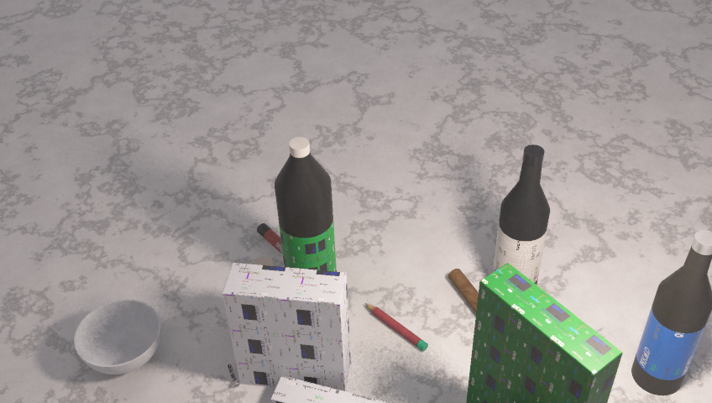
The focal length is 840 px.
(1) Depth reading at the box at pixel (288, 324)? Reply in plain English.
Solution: About 1.19m from the camera.
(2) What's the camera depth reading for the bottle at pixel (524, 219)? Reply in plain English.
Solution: Depth: 1.29m.
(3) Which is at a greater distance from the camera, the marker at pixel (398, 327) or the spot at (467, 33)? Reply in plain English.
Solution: The spot at (467, 33) is the farther one.
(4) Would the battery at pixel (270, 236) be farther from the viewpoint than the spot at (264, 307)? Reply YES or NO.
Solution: YES
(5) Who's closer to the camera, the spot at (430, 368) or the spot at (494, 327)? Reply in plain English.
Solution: The nearer one is the spot at (494, 327).
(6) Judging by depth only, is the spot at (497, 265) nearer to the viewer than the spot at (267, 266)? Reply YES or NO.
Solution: NO
